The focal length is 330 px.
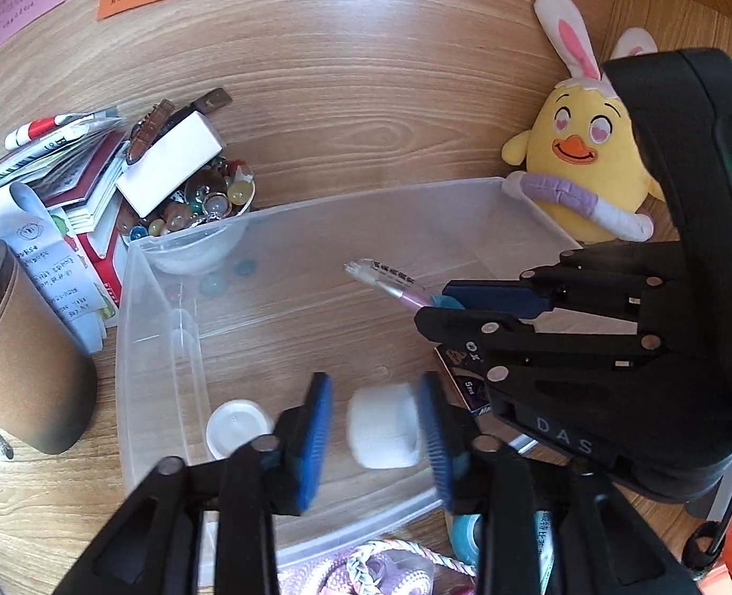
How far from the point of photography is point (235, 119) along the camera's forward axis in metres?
0.225

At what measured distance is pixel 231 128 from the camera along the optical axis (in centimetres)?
23.0

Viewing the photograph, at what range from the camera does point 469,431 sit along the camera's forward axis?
8.1cm

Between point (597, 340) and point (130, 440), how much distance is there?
0.157m

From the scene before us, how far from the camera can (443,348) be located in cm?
19.4

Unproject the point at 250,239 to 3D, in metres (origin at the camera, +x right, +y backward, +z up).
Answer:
(-0.066, -0.178, 0.033)

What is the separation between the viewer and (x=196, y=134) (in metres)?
0.165

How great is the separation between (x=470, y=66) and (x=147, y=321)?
33.7 cm

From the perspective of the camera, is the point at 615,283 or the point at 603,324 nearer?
the point at 615,283

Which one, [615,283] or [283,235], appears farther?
[283,235]

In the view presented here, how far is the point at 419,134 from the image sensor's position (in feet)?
0.975

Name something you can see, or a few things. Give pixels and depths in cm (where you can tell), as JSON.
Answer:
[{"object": "small white-capped bottle", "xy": [236, 427], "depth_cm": 11.2}, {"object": "small dark packet", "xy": [465, 377], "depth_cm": 18.2}, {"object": "wooden tabletop", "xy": [350, 116], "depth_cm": 26.1}, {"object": "brown lidded canister", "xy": [11, 350]}, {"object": "clear plastic bin", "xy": [155, 296]}]

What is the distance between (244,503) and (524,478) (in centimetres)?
6.1

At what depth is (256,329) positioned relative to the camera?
204 millimetres

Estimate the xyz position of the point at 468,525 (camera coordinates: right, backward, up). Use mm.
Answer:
(44, -113, -100)

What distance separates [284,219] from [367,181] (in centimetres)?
16.8

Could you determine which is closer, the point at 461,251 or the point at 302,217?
the point at 302,217

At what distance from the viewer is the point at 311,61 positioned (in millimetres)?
212
